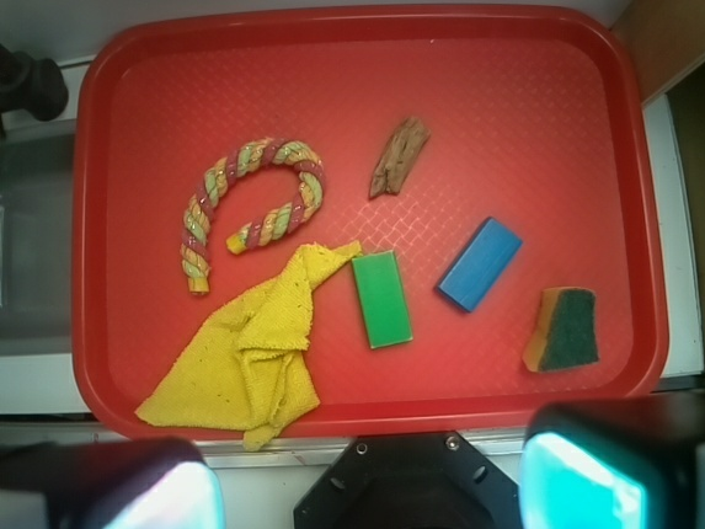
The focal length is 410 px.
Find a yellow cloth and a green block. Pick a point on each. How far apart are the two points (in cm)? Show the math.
Yellow cloth: pixel (254, 350), depth ≈ 25.2 cm
Green block: pixel (383, 299), depth ≈ 26.2 cm
Difference across the image ≈ 8.6 cm
Depth difference = 26.2 − 25.2 = 1.0 cm
Straight-line distance = √(difference across the image² + depth difference²) = √(8.6² + 1.0²) = 8.7 cm
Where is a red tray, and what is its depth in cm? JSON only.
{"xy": [554, 49], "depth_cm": 29.2}
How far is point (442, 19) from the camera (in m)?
0.282
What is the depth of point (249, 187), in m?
0.279
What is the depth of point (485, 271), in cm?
26.6
